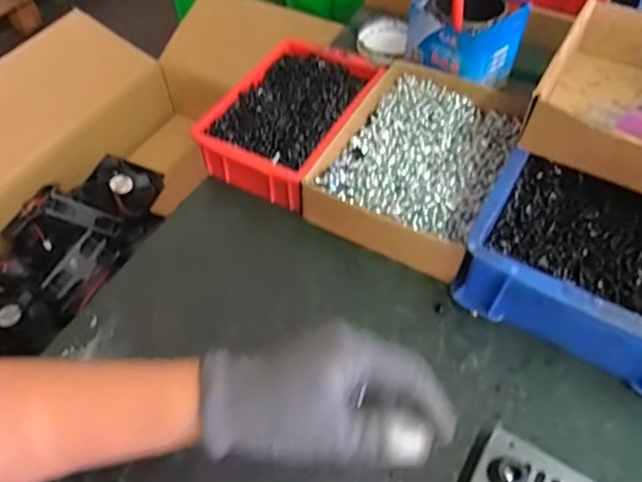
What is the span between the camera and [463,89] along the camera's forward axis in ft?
1.875

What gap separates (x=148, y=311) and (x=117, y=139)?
502 millimetres

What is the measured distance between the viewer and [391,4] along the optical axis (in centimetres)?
74.9

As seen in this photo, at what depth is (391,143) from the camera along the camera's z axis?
54.0 cm

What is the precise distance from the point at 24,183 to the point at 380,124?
0.507 m

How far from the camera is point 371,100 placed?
551mm

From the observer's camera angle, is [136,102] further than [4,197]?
Yes

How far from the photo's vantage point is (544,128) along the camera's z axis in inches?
17.09

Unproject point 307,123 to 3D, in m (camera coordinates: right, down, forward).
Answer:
(-0.013, -0.117, 0.516)

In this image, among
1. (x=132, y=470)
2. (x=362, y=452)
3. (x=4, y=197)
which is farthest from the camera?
(x=4, y=197)

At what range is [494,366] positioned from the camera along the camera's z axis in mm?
431

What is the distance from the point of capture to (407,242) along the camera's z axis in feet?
1.532

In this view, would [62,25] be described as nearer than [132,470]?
No

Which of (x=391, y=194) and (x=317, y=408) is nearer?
(x=317, y=408)

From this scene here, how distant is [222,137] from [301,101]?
3.64 inches

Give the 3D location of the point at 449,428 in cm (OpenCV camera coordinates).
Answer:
(7.4, 10.8, 30.2)

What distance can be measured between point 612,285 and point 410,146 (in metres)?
0.225

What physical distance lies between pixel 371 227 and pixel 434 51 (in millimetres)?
237

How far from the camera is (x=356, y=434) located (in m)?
0.276

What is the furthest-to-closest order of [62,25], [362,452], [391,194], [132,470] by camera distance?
[62,25], [391,194], [132,470], [362,452]

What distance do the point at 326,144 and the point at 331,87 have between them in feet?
0.289

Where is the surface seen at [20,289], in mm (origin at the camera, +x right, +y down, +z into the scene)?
(-390, 63, 655)

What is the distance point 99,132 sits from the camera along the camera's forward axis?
0.821 m
